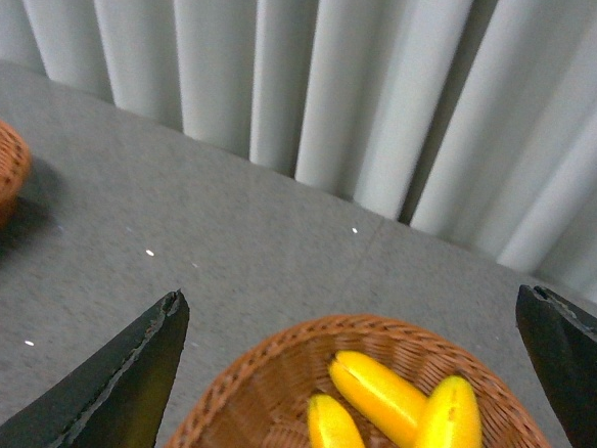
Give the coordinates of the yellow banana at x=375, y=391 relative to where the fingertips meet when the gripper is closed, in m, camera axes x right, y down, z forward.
(0.043, 0.115, 0.203)
